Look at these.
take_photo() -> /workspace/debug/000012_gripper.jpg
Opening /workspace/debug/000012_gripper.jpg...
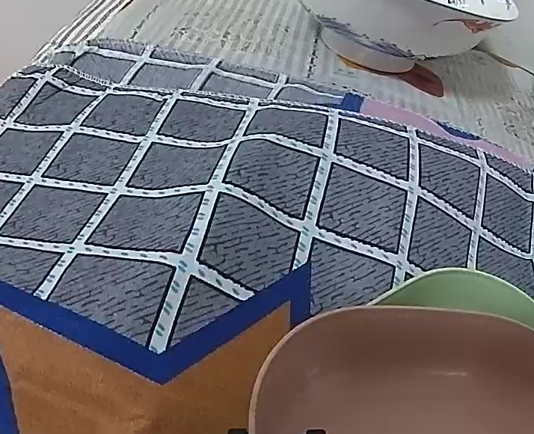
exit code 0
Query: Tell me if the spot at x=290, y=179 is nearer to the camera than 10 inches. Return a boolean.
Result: True
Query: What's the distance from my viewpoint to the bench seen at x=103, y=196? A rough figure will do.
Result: 7 inches.
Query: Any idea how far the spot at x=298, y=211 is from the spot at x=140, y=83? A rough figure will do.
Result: I get 5 inches.
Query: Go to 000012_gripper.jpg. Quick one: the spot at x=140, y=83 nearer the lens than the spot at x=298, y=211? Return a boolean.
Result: False
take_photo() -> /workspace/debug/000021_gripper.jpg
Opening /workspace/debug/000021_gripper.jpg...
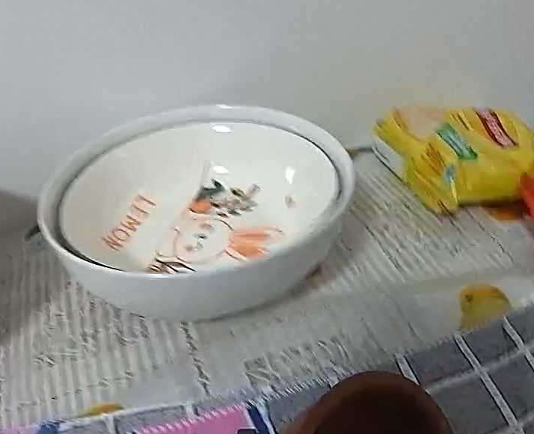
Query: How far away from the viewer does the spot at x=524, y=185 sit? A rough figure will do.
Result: Depth: 13 inches.
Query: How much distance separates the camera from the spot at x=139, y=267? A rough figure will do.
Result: Close to 12 inches.
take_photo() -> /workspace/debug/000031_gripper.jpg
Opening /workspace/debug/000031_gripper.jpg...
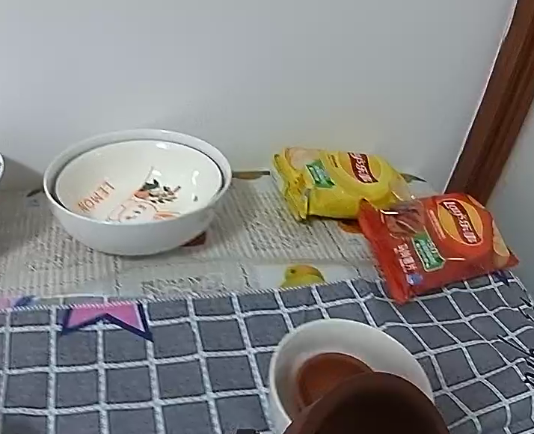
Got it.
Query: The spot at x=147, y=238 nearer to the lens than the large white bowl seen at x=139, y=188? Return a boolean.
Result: True
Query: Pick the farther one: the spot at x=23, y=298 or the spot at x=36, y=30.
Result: The spot at x=36, y=30 is farther.
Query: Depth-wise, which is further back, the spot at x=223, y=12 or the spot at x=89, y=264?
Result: Looks like the spot at x=223, y=12.
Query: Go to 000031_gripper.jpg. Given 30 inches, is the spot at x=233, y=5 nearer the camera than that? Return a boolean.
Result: True
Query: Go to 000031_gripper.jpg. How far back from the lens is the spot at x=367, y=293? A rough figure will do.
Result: Depth: 18 inches.
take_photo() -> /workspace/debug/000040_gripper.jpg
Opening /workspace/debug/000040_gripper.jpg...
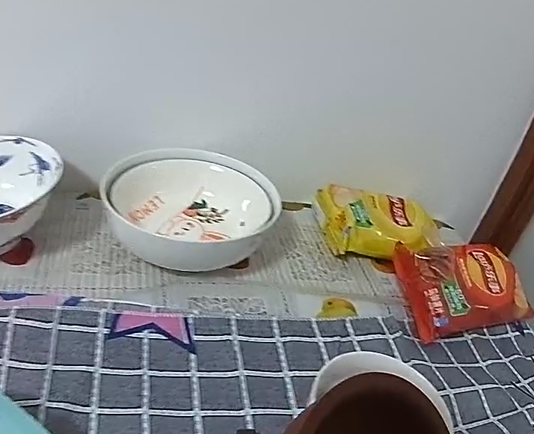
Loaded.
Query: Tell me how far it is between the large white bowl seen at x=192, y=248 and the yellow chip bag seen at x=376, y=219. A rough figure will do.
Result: Somewhere around 10 inches.
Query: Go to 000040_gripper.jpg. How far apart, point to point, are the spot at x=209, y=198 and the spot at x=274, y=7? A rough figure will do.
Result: About 10 inches.
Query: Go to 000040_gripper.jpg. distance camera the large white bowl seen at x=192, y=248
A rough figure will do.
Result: The large white bowl seen at x=192, y=248 sits about 17 inches away.
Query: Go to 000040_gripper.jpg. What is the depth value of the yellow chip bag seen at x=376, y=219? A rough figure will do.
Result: I'd say 23 inches.
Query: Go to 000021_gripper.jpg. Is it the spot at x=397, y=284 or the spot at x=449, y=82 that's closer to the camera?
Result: The closer one is the spot at x=397, y=284.
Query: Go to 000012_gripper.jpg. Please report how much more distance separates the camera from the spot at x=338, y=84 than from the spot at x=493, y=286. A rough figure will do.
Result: The spot at x=338, y=84 is farther by 5 inches.
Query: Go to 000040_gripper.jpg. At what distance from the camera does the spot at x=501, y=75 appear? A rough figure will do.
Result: Looks like 24 inches.
